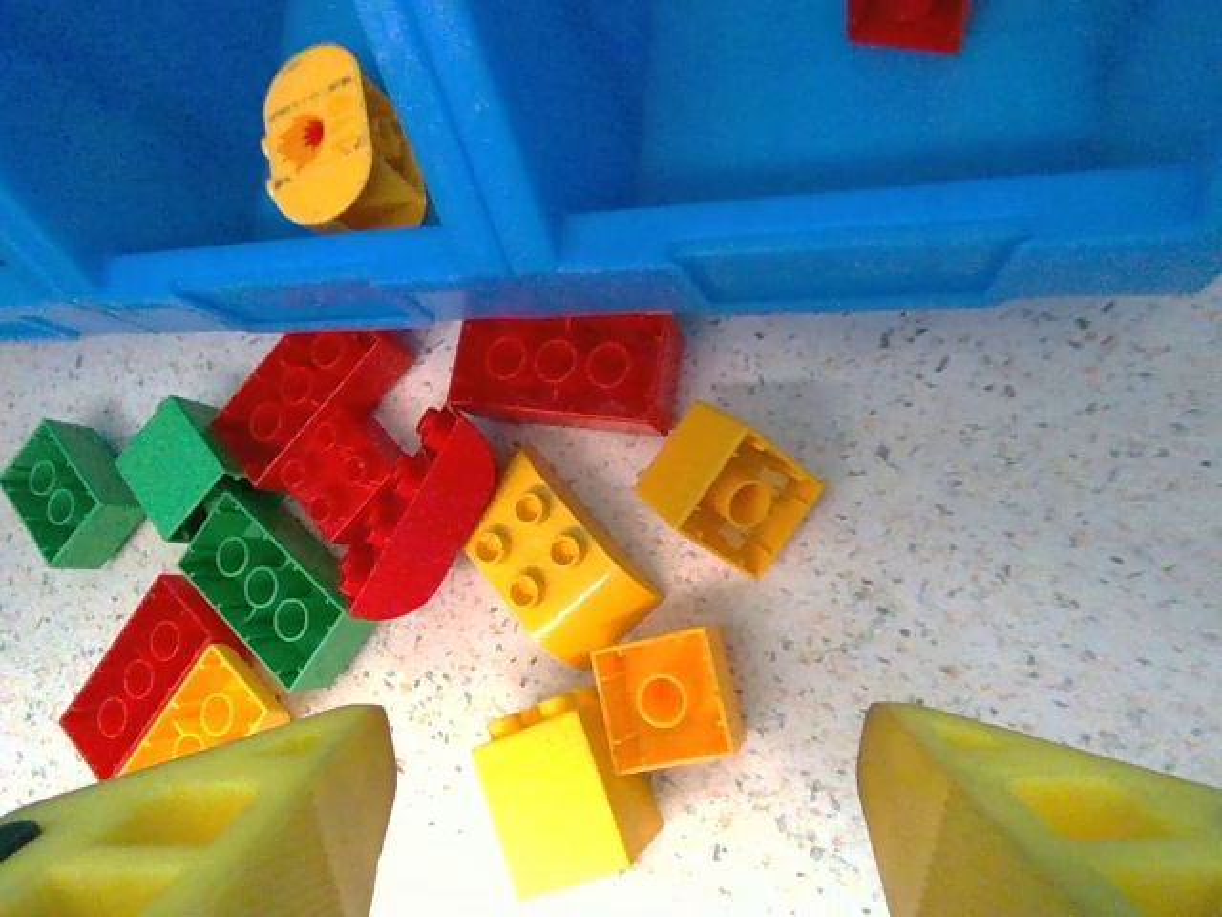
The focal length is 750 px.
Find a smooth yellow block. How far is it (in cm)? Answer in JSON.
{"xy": [575, 822], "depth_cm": 18.0}
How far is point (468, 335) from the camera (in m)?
0.22
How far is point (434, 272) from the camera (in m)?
0.19
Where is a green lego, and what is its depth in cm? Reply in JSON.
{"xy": [65, 488], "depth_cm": 26.7}
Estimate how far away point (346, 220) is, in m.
0.23
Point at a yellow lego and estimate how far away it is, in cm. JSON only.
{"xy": [718, 482], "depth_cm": 19.0}
